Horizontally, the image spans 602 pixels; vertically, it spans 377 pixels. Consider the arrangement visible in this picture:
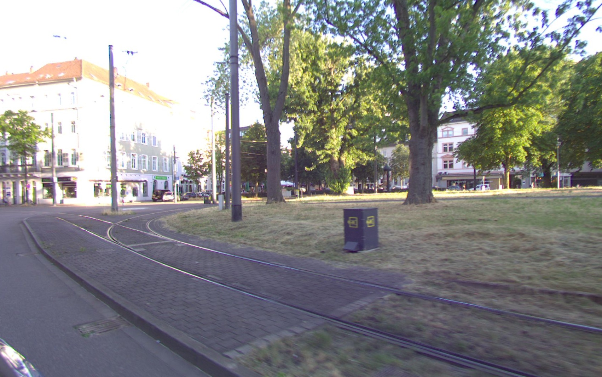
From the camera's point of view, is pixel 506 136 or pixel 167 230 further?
pixel 506 136

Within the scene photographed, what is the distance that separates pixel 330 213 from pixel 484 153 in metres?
30.7

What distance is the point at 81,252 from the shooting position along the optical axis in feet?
29.4

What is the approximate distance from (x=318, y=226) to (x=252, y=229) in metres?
2.40

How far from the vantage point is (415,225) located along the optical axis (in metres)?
9.43

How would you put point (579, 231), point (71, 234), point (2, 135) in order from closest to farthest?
point (579, 231) → point (71, 234) → point (2, 135)

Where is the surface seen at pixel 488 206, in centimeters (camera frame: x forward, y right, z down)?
(1262, 674, 64)

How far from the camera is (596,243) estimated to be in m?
6.12

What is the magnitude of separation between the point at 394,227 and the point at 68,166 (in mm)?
53905

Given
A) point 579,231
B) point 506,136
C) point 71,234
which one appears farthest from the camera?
point 506,136

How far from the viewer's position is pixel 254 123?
5416 cm

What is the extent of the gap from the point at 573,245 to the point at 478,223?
119 inches

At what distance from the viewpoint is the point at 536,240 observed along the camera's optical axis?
6634 millimetres

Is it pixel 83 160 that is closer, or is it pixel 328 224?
pixel 328 224

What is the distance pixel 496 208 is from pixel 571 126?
1420 inches

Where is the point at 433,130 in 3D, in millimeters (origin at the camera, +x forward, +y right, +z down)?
(14248, 5365, -2261)

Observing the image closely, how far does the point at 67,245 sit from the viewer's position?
33.4 ft

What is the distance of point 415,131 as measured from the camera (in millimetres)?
13916

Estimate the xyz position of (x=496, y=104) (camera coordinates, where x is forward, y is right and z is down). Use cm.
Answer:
(1350, 751, -312)

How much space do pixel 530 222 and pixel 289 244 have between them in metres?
6.14

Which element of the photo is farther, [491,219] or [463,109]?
[463,109]

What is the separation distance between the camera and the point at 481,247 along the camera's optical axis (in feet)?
21.3

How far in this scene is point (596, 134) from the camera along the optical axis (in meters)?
36.7
